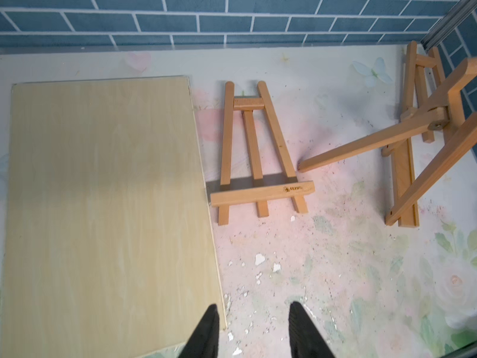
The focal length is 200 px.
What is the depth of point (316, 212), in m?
0.42
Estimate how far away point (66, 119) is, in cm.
36.7
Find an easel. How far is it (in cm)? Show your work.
Pixel: (295, 189)
Edges: (248, 97), (265, 216)
Size in the image = √((265 − 248)² + (216 − 97)²) = 120 px
Real size ≈ 23.5 cm
Depth = focal length × real size / size in the image = 200 × 23.5 / 120 = 39.2 cm
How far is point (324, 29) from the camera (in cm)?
52.2
